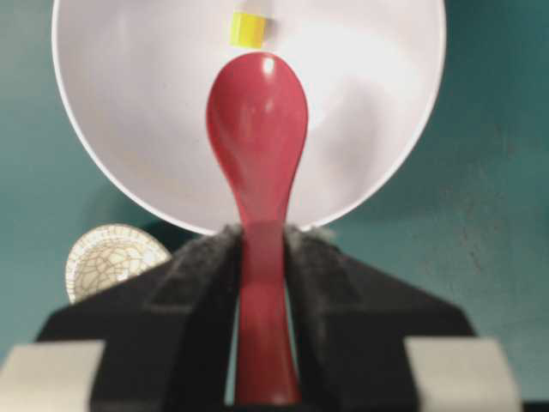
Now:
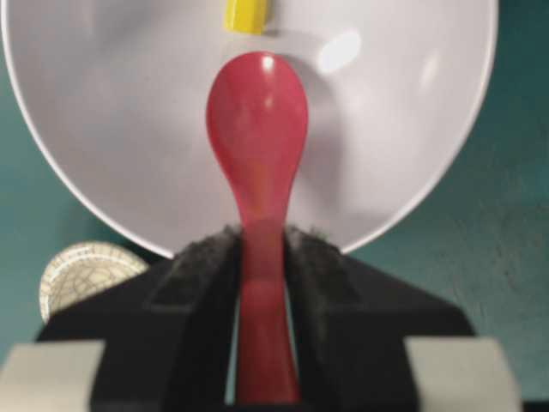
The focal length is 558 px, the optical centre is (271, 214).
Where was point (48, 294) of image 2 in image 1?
[73, 271]
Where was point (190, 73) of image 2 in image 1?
[200, 80]
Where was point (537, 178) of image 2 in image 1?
[496, 172]
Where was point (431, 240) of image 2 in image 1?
[406, 225]
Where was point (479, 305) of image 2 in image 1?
[449, 283]
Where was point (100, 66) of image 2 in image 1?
[126, 73]
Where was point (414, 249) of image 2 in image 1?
[392, 233]
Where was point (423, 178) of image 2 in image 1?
[391, 166]
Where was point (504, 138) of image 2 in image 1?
[467, 137]
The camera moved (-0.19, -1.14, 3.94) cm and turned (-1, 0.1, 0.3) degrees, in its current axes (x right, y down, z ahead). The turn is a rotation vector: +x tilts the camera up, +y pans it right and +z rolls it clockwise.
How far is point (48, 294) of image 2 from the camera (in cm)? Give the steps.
Same point in image 1: (73, 271)
Lens distortion: small
Corrected for the turn = (73, 271) rotated by (1, -0.1, -0.3) degrees = (73, 262)
Disparity in y = 262 − 294 = -32 px
Pixels from centre = 262 − 214 = 48 px
Depth = (focal length × move down − pixels from centre × move ahead) ÷ disparity = (558 × (-1.14) − 48 × 3.94) ÷ (-32) = (-636.12 − 189.12) ÷ (-32) = -825.24 ÷ (-32) = 25.8 cm
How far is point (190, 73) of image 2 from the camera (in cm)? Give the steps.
Same point in image 1: (200, 80)
Lens distortion: small
Corrected for the turn = (200, 80) rotated by (1, -0.1, -0.3) degrees = (198, 70)
Disparity in x = 198 − 190 = 8 px, too small to triangulate
Depth by eye ≈ 22.4 cm
